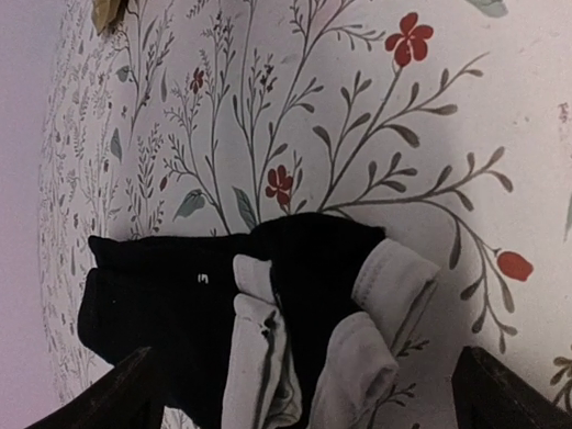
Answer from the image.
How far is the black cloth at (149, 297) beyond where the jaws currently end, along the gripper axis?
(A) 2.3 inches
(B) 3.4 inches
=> A
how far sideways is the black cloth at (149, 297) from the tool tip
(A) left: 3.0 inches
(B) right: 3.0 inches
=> A
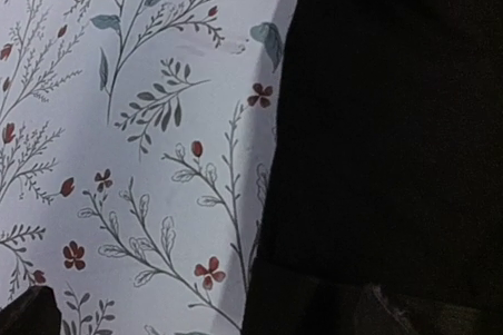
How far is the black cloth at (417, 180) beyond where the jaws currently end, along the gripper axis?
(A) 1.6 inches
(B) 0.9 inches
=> A
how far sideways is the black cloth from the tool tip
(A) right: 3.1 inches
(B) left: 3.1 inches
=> A
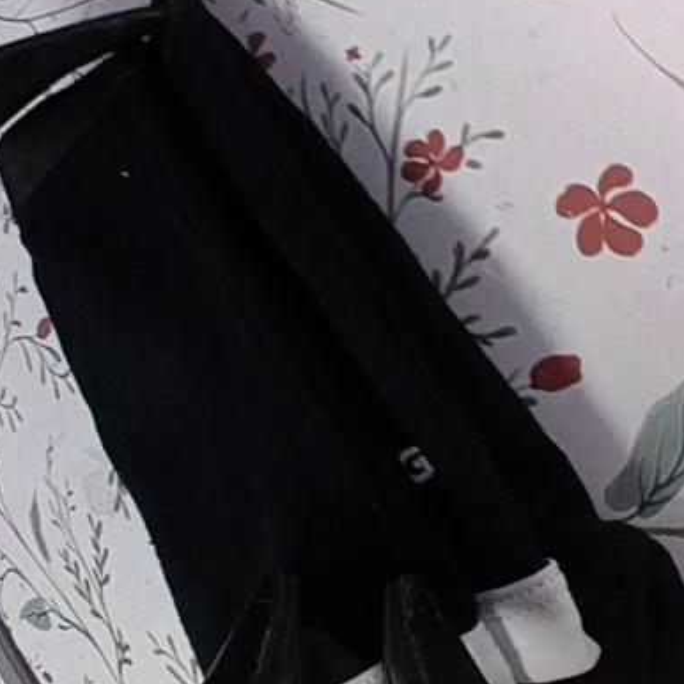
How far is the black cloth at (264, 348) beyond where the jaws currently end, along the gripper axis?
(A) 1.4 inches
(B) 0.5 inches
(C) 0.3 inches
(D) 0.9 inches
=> A
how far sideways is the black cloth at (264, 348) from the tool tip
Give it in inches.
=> left: 0.6 inches
